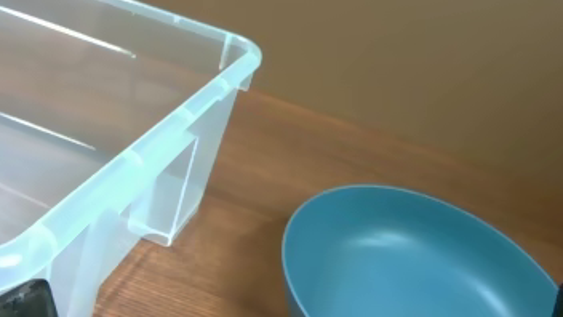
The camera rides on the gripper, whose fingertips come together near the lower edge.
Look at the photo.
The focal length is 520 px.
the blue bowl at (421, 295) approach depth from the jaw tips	22 cm
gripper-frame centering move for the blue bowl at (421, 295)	right 7 cm and down 20 cm
